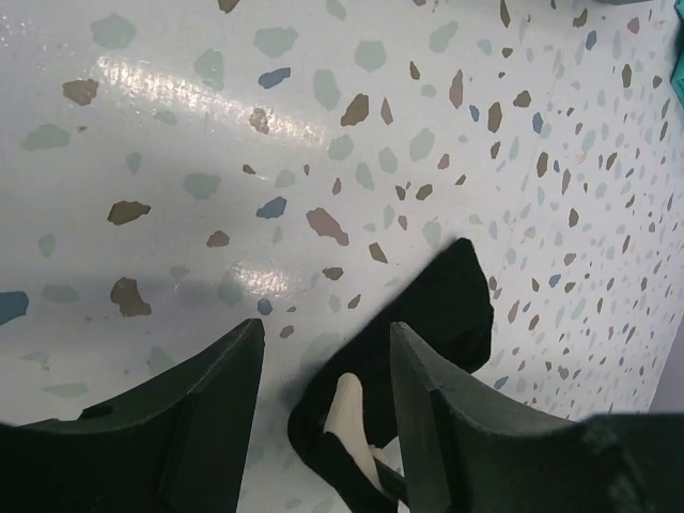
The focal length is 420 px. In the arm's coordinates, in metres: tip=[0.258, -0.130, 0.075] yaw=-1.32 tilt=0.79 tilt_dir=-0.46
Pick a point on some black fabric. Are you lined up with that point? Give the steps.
Black fabric: pixel (445, 305)
Spot straight below the gripper: (254, 279)
Offset right in the image: about 0.132 m
Offset up in the image: about -0.041 m
Image right, in the arm's axes = (cos(yaw), sin(yaw)) = (cos(-1.32), sin(-1.32)) = (0.248, -0.969)
Image up, in the arm's axes = (-sin(yaw), cos(yaw)) = (0.969, 0.248)
Move = offset right * image right + offset up * image up = 0.132 * (0.248, -0.969) + (-0.041) * (0.969, 0.248) = (-0.007, -0.138) m
Target = tip + move = (0.258, -0.130) + (-0.007, -0.138) = (0.251, -0.268) m
Length of the move = sqrt((-0.007)^2 + (-0.138)^2) = 0.138 m
Lined up (within 0.02 m)? 0.138 >= 0.02, so no
